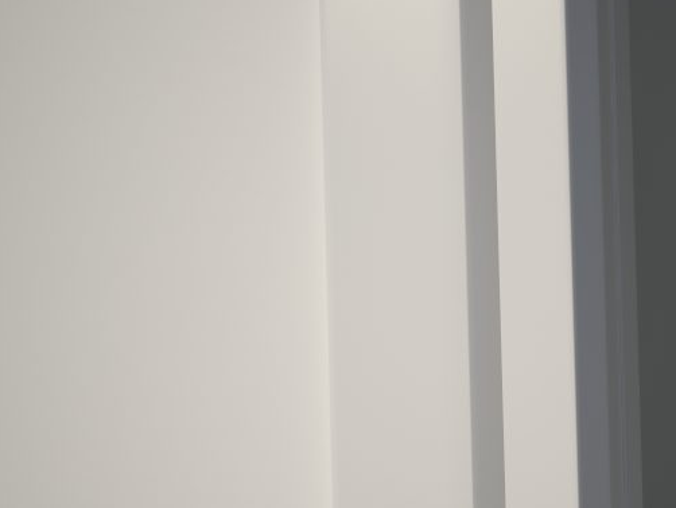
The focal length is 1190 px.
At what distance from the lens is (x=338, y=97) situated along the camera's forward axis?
309 millimetres

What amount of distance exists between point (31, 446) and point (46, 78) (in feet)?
0.37

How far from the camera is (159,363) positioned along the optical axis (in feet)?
1.13

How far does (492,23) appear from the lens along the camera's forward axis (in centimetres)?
29

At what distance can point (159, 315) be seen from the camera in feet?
1.13

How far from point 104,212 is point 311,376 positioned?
3.5 inches

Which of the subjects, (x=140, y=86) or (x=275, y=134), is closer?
(x=275, y=134)

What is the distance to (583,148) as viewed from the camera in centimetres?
27

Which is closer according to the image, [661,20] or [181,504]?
[181,504]

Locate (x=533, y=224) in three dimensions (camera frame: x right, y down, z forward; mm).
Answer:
(45, -7, 273)

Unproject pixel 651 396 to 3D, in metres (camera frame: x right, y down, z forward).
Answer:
(0.15, 0.07, 0.57)

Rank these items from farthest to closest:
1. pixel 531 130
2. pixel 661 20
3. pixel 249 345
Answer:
pixel 661 20 > pixel 249 345 > pixel 531 130

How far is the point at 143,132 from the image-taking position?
14.0 inches

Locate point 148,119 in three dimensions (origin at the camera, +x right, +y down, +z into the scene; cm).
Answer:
(-5, -4, 36)

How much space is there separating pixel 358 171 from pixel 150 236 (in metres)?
0.08

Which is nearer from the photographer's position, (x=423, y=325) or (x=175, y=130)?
(x=423, y=325)

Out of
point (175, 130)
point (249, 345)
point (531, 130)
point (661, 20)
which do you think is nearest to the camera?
point (531, 130)

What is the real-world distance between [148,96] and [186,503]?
0.38ft

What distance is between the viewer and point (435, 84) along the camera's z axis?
0.29 meters

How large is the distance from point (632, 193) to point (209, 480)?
0.14 meters

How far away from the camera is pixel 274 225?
324 millimetres

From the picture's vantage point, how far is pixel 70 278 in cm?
37

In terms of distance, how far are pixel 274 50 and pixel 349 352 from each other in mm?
86
